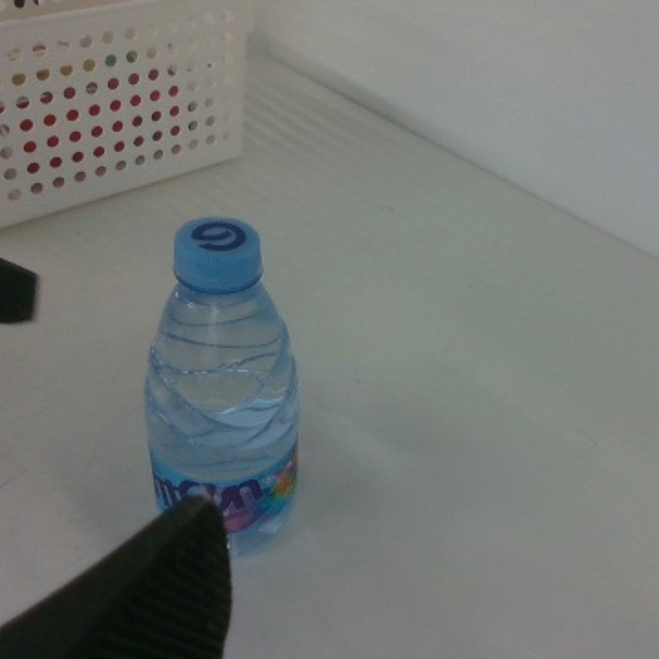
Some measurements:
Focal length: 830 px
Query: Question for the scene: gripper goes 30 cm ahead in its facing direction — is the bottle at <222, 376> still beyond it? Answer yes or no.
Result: no
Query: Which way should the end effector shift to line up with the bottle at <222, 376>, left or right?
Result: left
